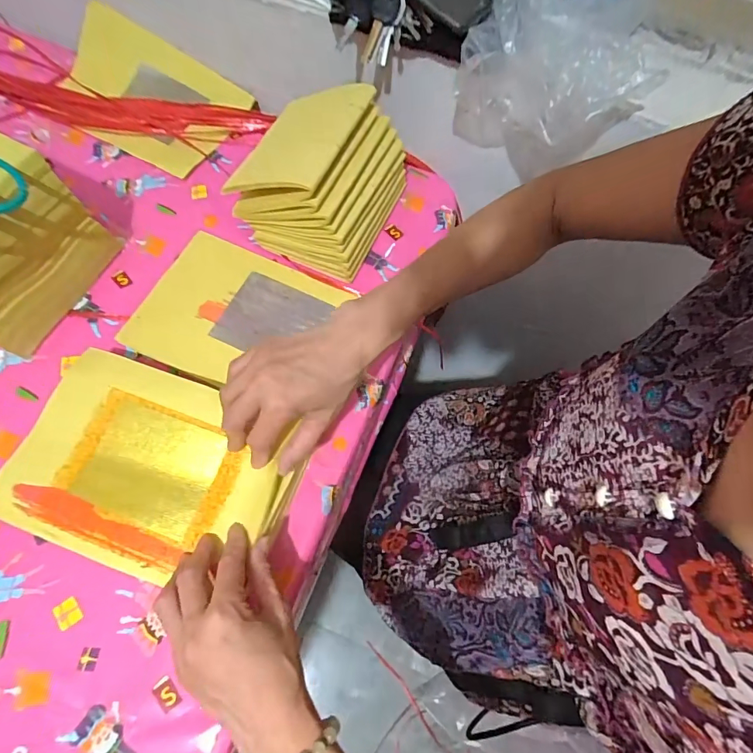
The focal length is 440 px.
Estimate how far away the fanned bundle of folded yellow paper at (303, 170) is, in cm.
48.3
